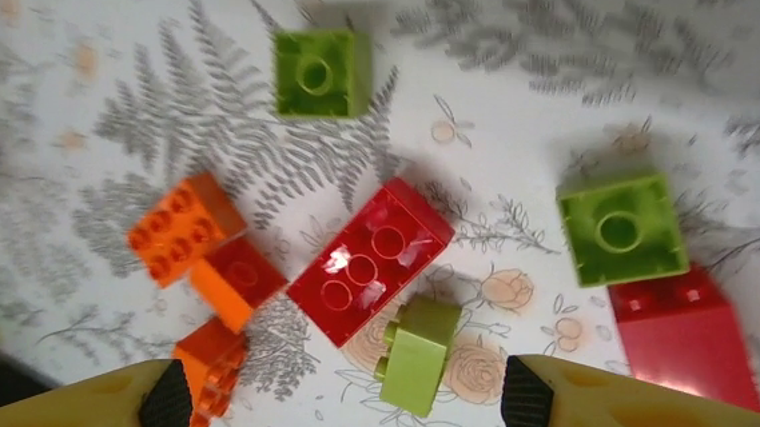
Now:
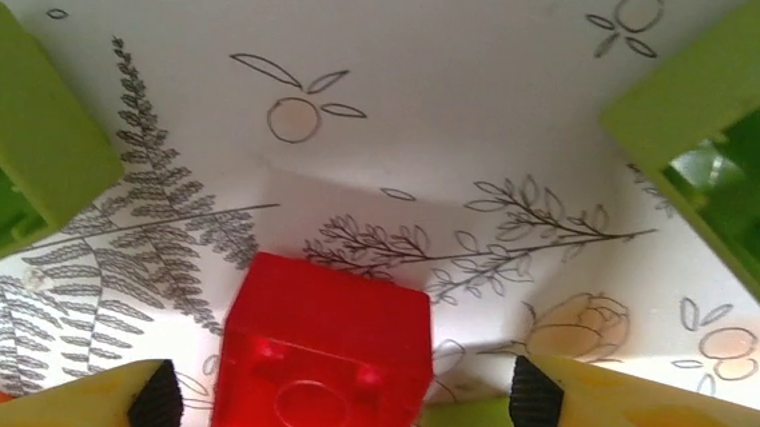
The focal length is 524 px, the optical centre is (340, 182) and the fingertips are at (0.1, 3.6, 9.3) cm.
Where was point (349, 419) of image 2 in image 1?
[399, 255]
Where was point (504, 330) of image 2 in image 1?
[476, 271]
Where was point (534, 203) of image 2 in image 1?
[518, 216]
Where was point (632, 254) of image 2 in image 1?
[546, 260]
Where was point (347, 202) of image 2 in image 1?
[443, 176]
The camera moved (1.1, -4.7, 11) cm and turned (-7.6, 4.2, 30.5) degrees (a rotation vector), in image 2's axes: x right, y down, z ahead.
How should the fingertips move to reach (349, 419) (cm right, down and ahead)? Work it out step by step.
In image 1: (399, 255)
Lens distortion: small
Without the rotation = (399, 255) rotated by (7.6, -4.2, -30.5) degrees = (372, 158)
Parallax in y = 158 - 419 = -261 px
Pixels from centre = 158 - 182 = -24 px
Depth = (focal length * move down - pixels from centre * move ahead) / parallax = (524 * (-4.7) - (-24) * 11) / (-261) = (-2462.8 - (-264)) / (-261) = -2198.8 / (-261) = 8.4 cm
Right of the camera = (x - centre x) * depth / focal length = (349 - 340) * 8.4 / 524 = 0.1 cm
Down from the camera = (y - centre y) * depth / focal length = (419 - 182) * 8.4 / 524 = 3.8 cm
Offset = (right, down, depth) - fingertips = (0.1, 3.8, 8.4) - (0.1, 3.6, 9.3) = (0.0, 0.2, -0.9) cm
Between the fingers? yes
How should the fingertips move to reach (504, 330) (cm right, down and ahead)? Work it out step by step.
In image 1: (476, 271)
Lens distortion: small
Without the rotation = (476, 271) rotated by (7.6, -4.2, -30.5) degrees = (445, 134)
Parallax in y = 134 - 330 = -196 px
Pixels from centre = 134 - 182 = -48 px
Depth = (focal length * move down - pixels from centre * move ahead) / parallax = (524 * (-4.7) - (-48) * 11) / (-196) = (-2462.8 - (-528)) / (-196) = -1934.8 / (-196) = 9.9 cm
Right of the camera = (x - centre x) * depth / focal length = (504 - 340) * 9.9 / 524 = 3.1 cm
Down from the camera = (y - centre y) * depth / focal length = (330 - 182) * 9.9 / 524 = 2.8 cm
Offset = (right, down, depth) - fingertips = (3.1, 2.8, 9.9) - (0.1, 3.6, 9.3) = (3.0, -0.8, 0.6) cm
Between the fingers? maybe
